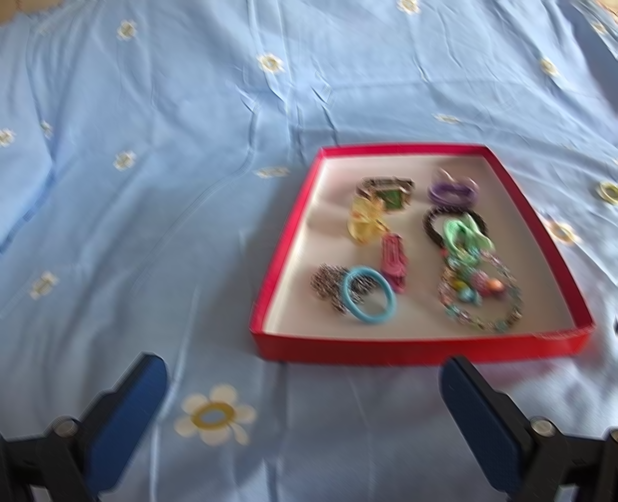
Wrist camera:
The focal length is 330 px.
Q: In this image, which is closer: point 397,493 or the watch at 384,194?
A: point 397,493
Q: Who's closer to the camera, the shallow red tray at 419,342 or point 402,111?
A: the shallow red tray at 419,342
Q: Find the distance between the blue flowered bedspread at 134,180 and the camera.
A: around 473 mm
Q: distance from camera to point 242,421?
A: around 161 mm
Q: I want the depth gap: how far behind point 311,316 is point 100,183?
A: around 278 mm
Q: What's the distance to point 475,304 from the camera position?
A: around 199 mm
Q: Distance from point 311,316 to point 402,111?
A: around 437 mm
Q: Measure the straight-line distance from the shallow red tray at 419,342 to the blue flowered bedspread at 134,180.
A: around 493 mm
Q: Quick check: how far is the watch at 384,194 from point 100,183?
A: around 496 mm
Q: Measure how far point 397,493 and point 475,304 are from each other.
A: around 134 mm
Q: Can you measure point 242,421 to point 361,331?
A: around 93 mm
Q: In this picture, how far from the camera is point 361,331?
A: around 203 mm
